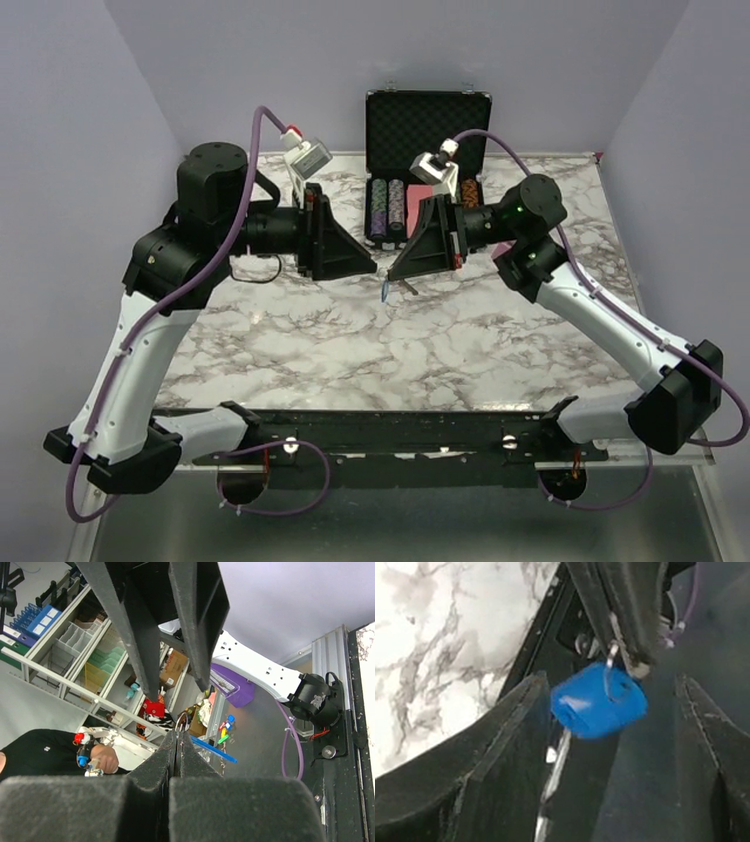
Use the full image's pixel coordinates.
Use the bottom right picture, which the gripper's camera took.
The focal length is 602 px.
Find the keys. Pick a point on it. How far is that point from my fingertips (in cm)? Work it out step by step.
Where the fingertips would meet: pixel (610, 692), depth ≈ 14.9 cm
Keys: pixel (599, 700), depth ≈ 17.4 cm
Forward = object depth - fingertip depth = 17.4 - 14.9 = 2.5 cm
Right of the fingertips ≈ -0.4 cm
Down from the fingertips ≈ 0.5 cm
Distance = √(forward² + right² + down²) = √(2.5² + (-0.4)² + 0.5²) = 2.6 cm
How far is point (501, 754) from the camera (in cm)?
9.6
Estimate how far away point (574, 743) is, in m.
0.628
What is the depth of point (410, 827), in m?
0.061
